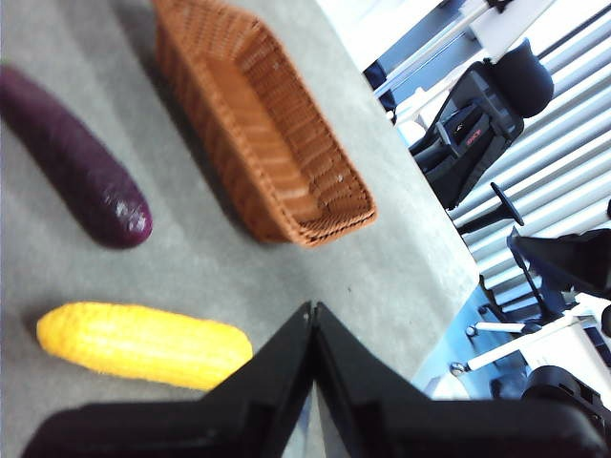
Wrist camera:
Of the corn and the eggplant, which one is closer to the gripper's fingertips?
The corn
Hey, can you tell me whether the basket located at [296, 190] is to the left of the gripper?
Yep
Going by the picture alone, is the corn up or down from the basket located at [296, 190]? One word.
Down
What is the depth of the basket located at [296, 190] relative to the corn, as seen from the camera: farther or closer?
Farther
